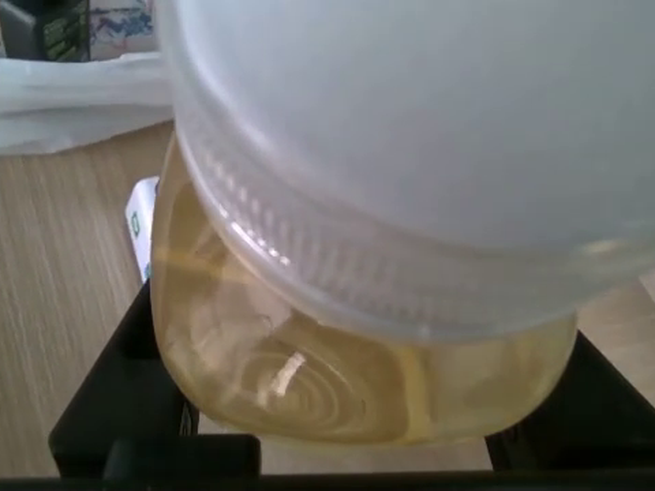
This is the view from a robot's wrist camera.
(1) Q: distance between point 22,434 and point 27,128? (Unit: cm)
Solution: 22.1
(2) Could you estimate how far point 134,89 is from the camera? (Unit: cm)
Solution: 31.9
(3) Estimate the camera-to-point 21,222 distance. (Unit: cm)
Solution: 32.3
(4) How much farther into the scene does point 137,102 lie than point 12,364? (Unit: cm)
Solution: 5.5
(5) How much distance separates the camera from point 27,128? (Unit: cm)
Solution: 31.8
